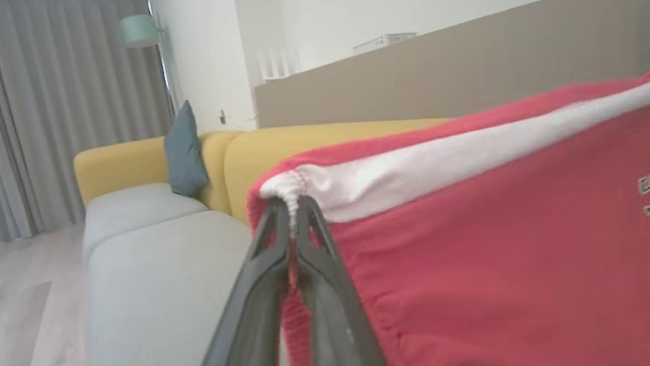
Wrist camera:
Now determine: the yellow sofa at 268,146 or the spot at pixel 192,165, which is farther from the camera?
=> spot at pixel 192,165
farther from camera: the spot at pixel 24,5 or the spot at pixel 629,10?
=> spot at pixel 24,5
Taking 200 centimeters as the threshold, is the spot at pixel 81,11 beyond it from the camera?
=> Yep
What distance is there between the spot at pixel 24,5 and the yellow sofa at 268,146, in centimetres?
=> 304
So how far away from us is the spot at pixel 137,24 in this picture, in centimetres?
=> 255
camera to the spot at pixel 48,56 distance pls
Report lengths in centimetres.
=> 261
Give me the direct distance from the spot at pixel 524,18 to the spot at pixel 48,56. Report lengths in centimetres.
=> 350
